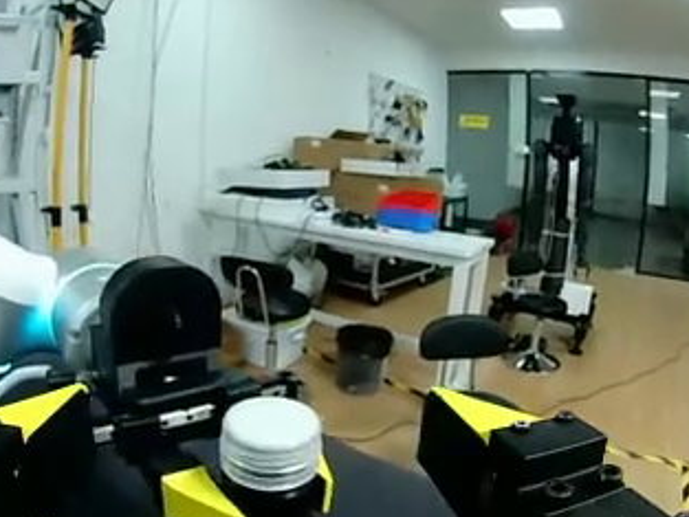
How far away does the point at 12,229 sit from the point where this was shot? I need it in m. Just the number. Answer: 1.74
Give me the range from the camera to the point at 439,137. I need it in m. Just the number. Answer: 5.21
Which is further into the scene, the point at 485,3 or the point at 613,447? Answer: point at 485,3
